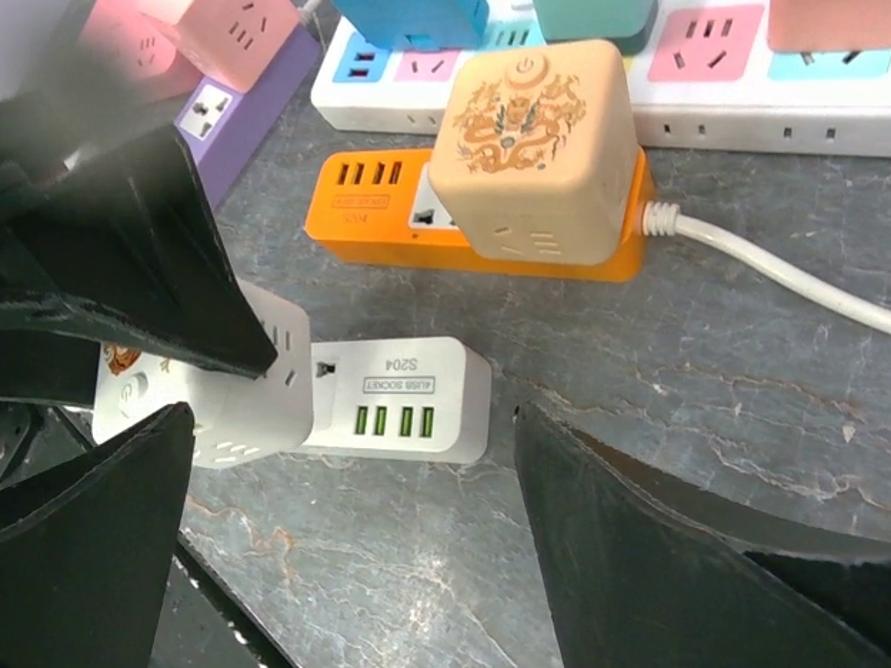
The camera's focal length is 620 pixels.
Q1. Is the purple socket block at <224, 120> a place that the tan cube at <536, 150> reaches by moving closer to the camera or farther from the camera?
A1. farther

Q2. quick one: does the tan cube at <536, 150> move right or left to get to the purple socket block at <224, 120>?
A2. left

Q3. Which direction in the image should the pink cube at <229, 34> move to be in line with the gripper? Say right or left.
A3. right

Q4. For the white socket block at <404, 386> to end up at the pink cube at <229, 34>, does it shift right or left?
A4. left

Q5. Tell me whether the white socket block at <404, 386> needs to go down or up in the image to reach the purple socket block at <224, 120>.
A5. up

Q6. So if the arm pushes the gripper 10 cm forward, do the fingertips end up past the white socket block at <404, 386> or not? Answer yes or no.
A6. yes

